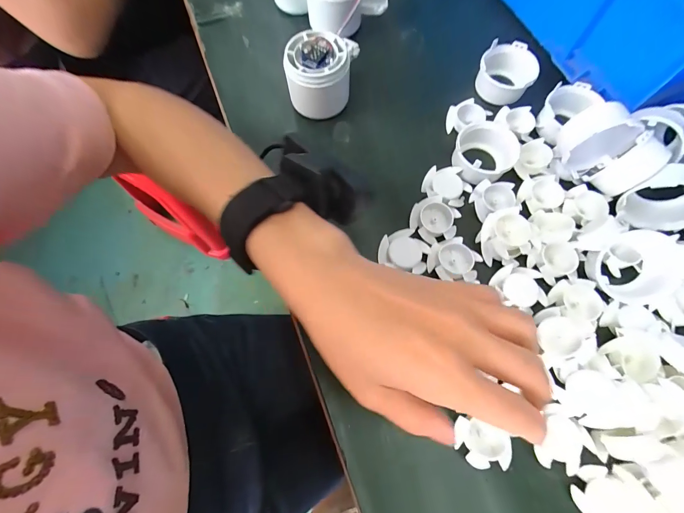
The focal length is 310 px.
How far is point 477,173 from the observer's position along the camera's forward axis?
0.919 ft

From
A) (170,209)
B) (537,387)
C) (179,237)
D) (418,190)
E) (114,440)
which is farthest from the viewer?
(179,237)

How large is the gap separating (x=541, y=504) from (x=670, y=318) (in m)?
0.167

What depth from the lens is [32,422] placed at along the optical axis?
165 millimetres

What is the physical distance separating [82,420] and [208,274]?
881 millimetres

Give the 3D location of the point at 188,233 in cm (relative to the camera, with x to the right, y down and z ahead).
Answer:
(-44.3, -6.7, 90.4)

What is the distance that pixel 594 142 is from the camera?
0.267 meters

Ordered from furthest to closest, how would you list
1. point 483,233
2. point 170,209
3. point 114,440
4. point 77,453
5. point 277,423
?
point 170,209 → point 277,423 → point 483,233 → point 114,440 → point 77,453

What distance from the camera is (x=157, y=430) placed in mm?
257

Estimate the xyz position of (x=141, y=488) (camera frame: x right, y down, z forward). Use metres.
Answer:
(-0.141, 0.162, 0.221)

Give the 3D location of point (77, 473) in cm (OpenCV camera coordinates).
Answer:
(-15.1, 12.4, 18.0)

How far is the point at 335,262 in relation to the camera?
0.546ft

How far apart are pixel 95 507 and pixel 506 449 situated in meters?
0.256

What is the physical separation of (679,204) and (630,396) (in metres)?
0.176

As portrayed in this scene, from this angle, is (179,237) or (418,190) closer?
(418,190)

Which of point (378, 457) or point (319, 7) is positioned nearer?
point (378, 457)

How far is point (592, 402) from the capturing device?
0.213 metres

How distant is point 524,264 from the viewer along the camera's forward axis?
0.867 ft

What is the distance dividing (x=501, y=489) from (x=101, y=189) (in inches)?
45.54

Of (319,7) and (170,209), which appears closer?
(319,7)

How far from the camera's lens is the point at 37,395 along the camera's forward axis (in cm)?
17.4

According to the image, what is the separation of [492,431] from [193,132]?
0.934 feet

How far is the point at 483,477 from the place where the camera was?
215mm
